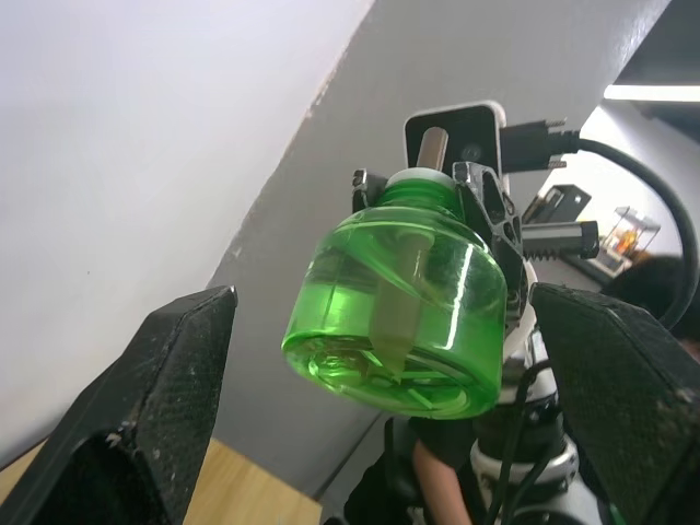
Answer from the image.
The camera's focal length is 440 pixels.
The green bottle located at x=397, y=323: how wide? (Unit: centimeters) 5.0 centimeters, roughly.
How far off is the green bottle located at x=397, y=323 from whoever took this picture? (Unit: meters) It's about 0.091 meters away.
